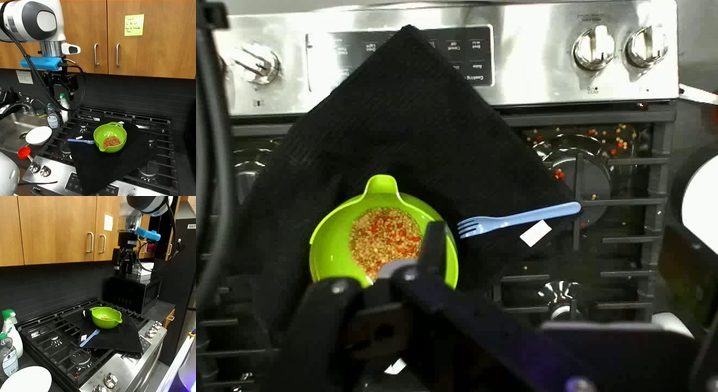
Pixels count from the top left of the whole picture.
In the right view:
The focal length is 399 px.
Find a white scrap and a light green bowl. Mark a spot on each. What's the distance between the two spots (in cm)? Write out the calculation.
White scrap: pixel (535, 233), depth ≈ 56.2 cm
Light green bowl: pixel (333, 248), depth ≈ 52.1 cm
Gap in the image plane ≈ 26.9 cm
Depth gap = 56.2 − 52.1 = 4.1 cm
Straight-line distance = √(gap in the image plane² + depth gap²) = √(26.9² + 4.1²) = 27.2 cm
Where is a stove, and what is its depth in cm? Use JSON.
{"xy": [534, 65], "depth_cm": 54.1}
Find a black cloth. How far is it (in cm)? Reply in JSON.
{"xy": [412, 137], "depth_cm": 51.9}
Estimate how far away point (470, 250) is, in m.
0.58
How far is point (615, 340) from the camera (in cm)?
9.2
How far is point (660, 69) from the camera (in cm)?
54.7
